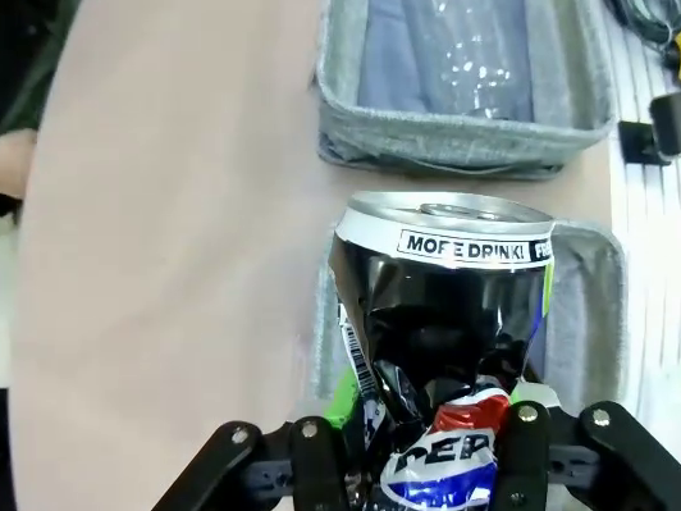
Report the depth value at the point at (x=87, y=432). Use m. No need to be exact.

It's roughly 0.38 metres from the lens.

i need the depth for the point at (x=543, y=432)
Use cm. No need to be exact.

It's roughly 9 centimetres from the lens.

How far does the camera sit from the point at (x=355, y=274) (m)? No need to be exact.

Roughly 0.12 metres.

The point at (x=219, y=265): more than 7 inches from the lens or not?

Yes

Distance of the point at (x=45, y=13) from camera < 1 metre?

Yes

